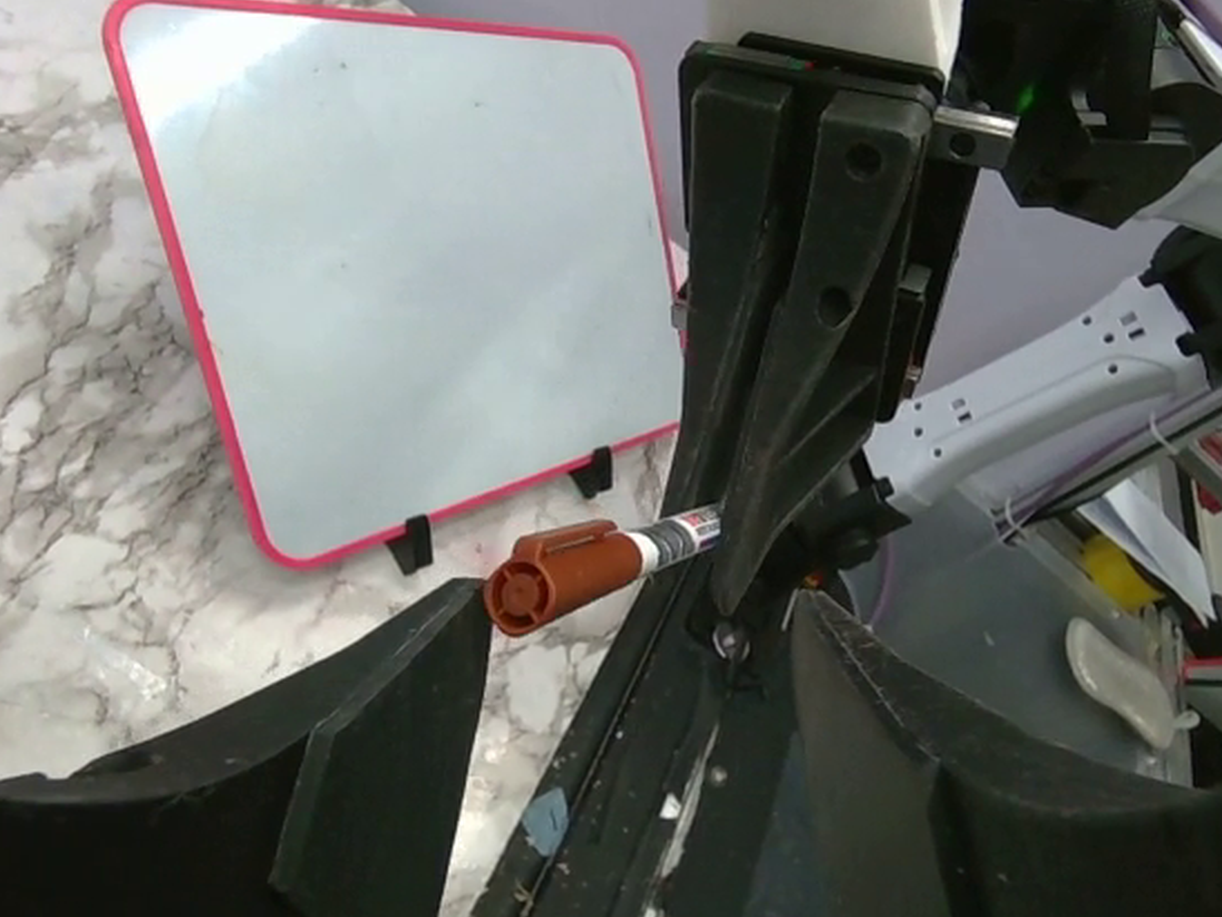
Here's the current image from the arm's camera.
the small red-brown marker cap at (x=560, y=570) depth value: 5.3 inches
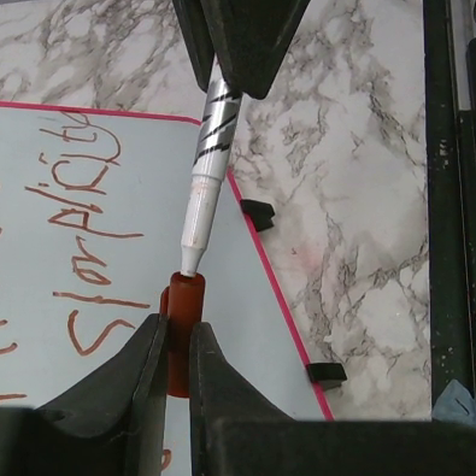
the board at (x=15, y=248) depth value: 12.3 inches
